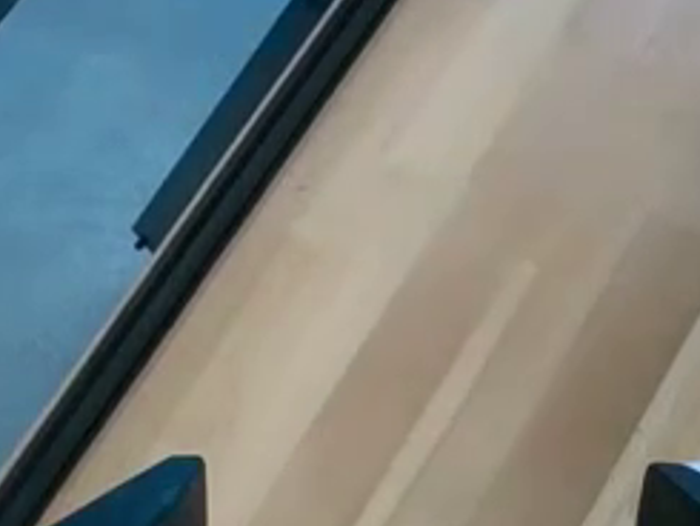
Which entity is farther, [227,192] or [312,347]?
[227,192]

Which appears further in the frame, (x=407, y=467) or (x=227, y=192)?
(x=227, y=192)

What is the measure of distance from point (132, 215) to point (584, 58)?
3.832ft

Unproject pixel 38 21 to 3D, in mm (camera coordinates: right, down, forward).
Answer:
(-606, -465, 1838)

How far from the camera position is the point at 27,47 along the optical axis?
1815 millimetres

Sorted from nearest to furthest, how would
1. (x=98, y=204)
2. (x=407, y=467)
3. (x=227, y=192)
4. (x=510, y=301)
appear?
(x=407, y=467) < (x=510, y=301) < (x=227, y=192) < (x=98, y=204)

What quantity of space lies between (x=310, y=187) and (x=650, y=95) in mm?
192

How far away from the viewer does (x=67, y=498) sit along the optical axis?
47.2 cm

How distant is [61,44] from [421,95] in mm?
1424

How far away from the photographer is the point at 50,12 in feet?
6.04

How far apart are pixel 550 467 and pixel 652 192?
0.15 meters

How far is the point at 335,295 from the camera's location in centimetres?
49.5

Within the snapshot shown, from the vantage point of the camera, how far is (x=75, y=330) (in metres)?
1.50

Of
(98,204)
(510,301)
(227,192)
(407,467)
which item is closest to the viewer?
(407,467)

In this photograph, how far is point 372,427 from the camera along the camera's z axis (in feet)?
1.50

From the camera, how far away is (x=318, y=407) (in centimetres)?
46.8

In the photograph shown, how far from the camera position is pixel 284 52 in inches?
39.47

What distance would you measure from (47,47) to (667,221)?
1.57 m

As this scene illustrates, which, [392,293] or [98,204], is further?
[98,204]

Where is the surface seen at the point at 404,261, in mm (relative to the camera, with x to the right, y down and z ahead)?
(29, 0, 496)

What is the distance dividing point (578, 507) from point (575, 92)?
23.0 cm

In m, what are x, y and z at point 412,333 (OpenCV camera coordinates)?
(0.032, 0.037, 0.476)

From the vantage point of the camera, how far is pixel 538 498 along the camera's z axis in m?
0.42
